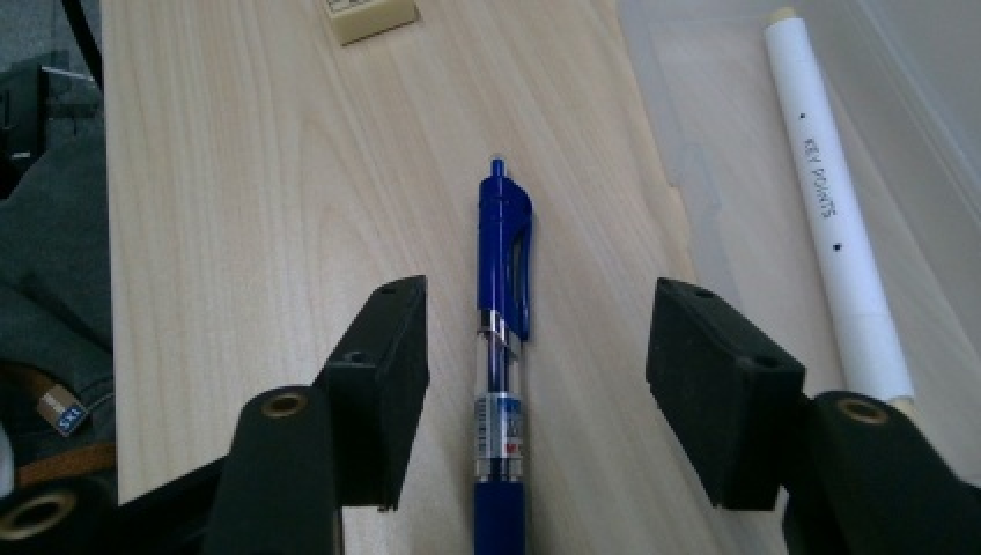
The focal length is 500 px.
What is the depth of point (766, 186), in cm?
16.0
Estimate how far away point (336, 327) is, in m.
0.144
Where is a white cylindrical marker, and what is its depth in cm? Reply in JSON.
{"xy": [873, 361], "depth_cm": 12.1}
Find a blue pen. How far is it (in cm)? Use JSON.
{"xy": [505, 202], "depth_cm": 14.8}
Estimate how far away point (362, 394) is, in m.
0.068
